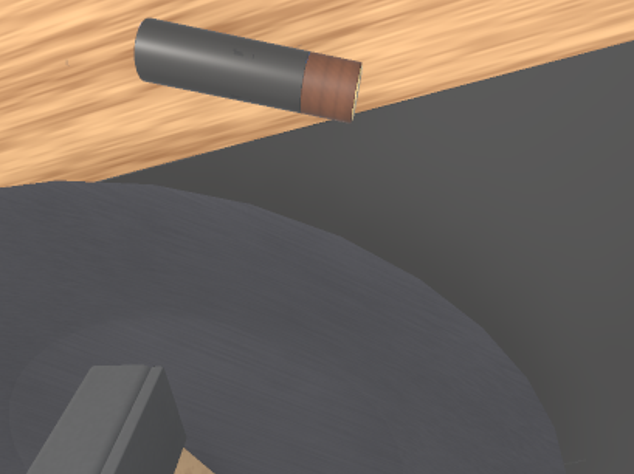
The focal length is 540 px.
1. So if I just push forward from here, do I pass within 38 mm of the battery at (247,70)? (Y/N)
N.
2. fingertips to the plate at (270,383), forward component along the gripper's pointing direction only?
Around 62 mm.
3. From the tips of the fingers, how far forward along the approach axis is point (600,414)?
Around 61 mm.
